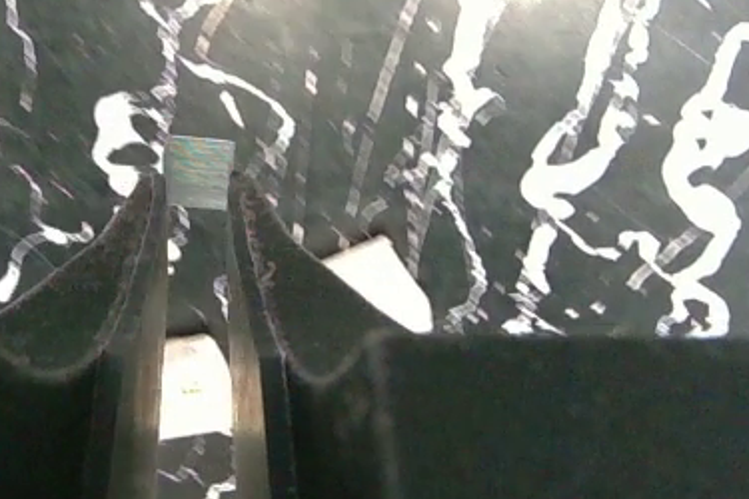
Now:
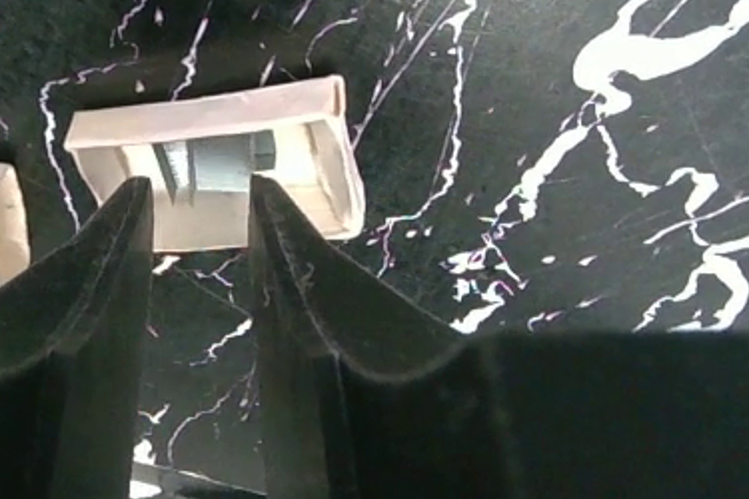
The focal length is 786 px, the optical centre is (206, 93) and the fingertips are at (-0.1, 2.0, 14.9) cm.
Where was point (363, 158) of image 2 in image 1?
[421, 280]
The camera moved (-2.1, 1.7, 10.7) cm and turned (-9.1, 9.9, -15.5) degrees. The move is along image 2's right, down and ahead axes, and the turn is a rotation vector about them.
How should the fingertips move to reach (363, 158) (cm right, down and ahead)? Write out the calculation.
In image 1: (421, 280)
Lens distortion: small
Without the rotation = (421, 280) rotated by (9.1, -9.9, 15.5) degrees = (240, 180)
Shift in x = 240 - 363 = -123 px
Pixels from centre = 240 - 206 = 34 px
Depth = (focal length · move right - pixels from centre · move ahead) / shift = (786 · (-2.1) - 34 · 10.7) / (-123) = (-1650.6 - 363.8) / (-123) = -2014.4 / (-123) = 16.4 cm
Right of the camera = (x - centre x) · depth / focal length = (363 - 206) · 16.4 / 786 = 3.3 cm
Down from the camera = (y - centre y) · depth / focal length = (158 - 93) · 16.4 / 786 = 1.4 cm
Offset = (right, down, depth) - fingertips = (3.3, 1.4, 16.4) - (-0.1, 2.0, 14.9) = (3.4, -0.6, 1.5) cm
Is that point where the fingertips would close? maybe
